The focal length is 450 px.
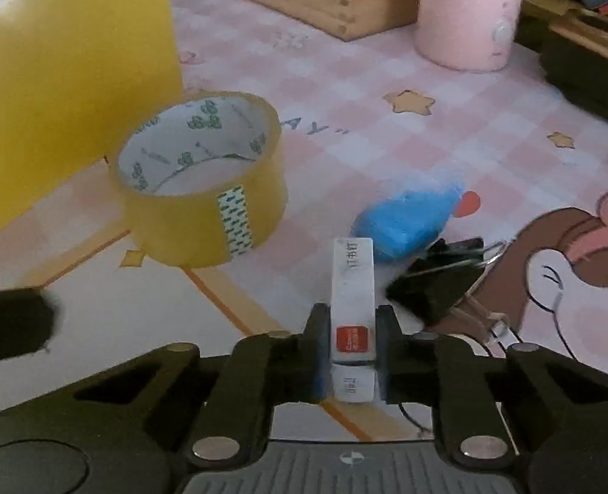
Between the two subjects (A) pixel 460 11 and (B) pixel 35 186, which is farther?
(A) pixel 460 11

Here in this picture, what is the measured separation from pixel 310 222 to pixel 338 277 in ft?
0.29

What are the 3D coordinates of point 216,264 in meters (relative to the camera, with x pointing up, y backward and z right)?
(-0.008, -0.207, -0.040)

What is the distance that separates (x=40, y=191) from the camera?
240 millimetres

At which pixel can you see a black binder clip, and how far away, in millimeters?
(436, 275), 178 millimeters

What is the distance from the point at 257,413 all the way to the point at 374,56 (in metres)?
0.34

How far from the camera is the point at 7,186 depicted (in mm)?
218

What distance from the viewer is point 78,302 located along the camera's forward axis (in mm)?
194

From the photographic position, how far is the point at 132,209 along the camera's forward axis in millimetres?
193

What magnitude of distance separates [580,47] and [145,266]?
327 mm

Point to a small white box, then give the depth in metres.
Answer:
[352,308], 0.129 metres

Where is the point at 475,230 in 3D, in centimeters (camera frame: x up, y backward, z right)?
(0.8, -21.6, 8.5)

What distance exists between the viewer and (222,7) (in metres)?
0.44

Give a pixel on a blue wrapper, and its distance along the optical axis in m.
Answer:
[406,217], 0.185 m

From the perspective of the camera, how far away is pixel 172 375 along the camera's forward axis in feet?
0.26

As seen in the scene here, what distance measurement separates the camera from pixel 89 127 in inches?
9.68

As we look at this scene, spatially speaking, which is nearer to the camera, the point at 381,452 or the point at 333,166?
the point at 381,452

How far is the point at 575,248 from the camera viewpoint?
0.672 ft

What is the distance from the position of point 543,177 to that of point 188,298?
20.7 cm
